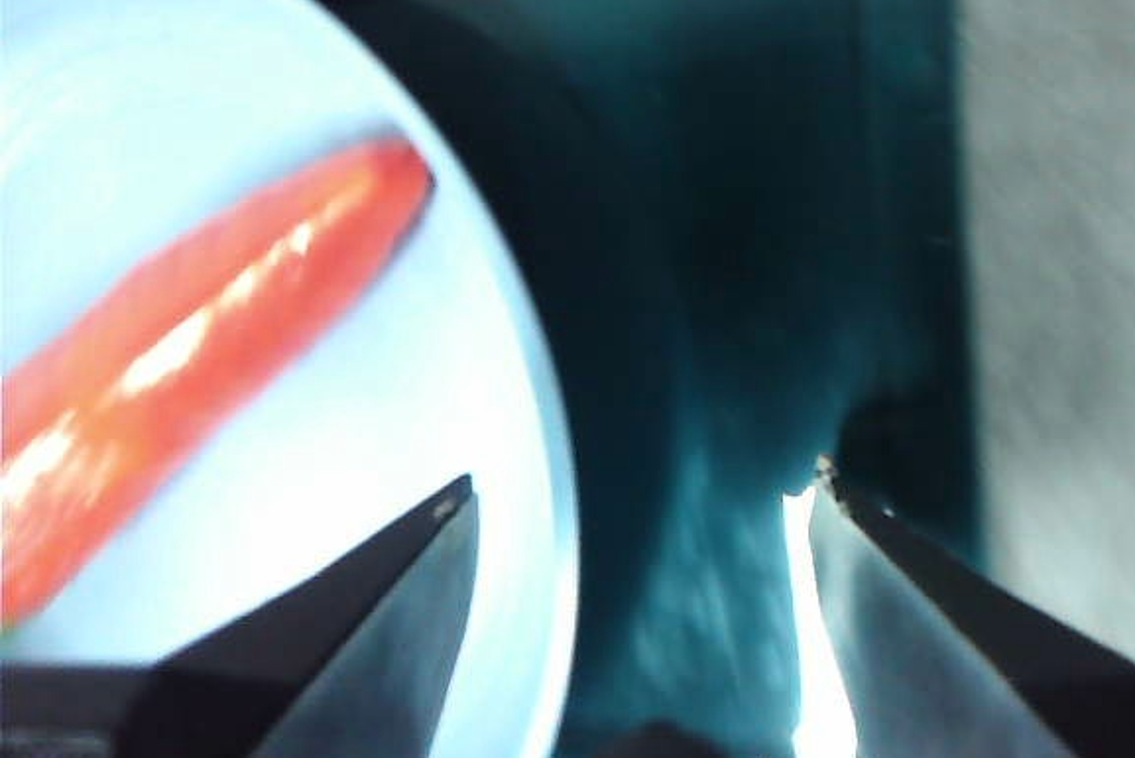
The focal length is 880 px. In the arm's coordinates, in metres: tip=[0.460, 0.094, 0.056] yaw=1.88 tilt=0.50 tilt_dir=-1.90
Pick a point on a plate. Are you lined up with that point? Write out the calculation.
Plate: pixel (172, 77)
Spot straight below the gripper: (728, 481)
Offset right in the picture: about -0.103 m
Offset up in the picture: about 0.071 m
Picture right, in the arm's axes = (cos(yaw), sin(yaw)) = (cos(1.88), sin(1.88)) = (-0.304, 0.953)
Picture up, in the arm's axes = (-sin(yaw), cos(yaw)) = (-0.953, -0.304)
Move = offset right * picture right + offset up * picture up = -0.103 * (-0.304, 0.953) + 0.071 * (-0.953, -0.304) = (-0.036, -0.120) m
Target = tip + move = (0.460, 0.094) + (-0.036, -0.120) = (0.424, -0.026) m
Length of the move = sqrt((-0.036)^2 + (-0.120)^2) = 0.125 m
Lined up (within 0.02 m)? 0.125 >= 0.02, so no
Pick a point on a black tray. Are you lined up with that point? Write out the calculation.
Black tray: pixel (679, 62)
Spot straight below the gripper: (728, 481)
Offset right in the picture: about -0.009 m
Offset up in the picture: about 0.071 m
Picture right, in the arm's axes = (cos(yaw), sin(yaw)) = (cos(1.88), sin(1.88)) = (-0.304, 0.953)
Picture up, in the arm's axes = (-sin(yaw), cos(yaw)) = (-0.953, -0.304)
Move = offset right * picture right + offset up * picture up = -0.009 * (-0.304, 0.953) + 0.071 * (-0.953, -0.304) = (-0.065, -0.030) m
Target = tip + move = (0.460, 0.094) + (-0.065, -0.030) = (0.395, 0.064) m
Length of the move = sqrt((-0.065)^2 + (-0.030)^2) = 0.072 m
Lined up (within 0.02 m)? 0.072 >= 0.02, so no
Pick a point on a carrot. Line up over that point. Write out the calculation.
Carrot: pixel (111, 406)
Spot straight below the gripper: (728, 481)
Offset right in the picture: about -0.108 m
Offset up in the picture: about 0.010 m
Picture right, in the arm's axes = (cos(yaw), sin(yaw)) = (cos(1.88), sin(1.88)) = (-0.304, 0.953)
Picture up, in the arm's axes = (-sin(yaw), cos(yaw)) = (-0.953, -0.304)
Move = offset right * picture right + offset up * picture up = -0.108 * (-0.304, 0.953) + 0.010 * (-0.953, -0.304) = (0.023, -0.106) m
Target = tip + move = (0.460, 0.094) + (0.023, -0.106) = (0.483, -0.012) m
Length of the move = sqrt(0.023^2 + (-0.106)^2) = 0.108 m
Already lined up (within 0.02 m)? 0.108 >= 0.02, so no
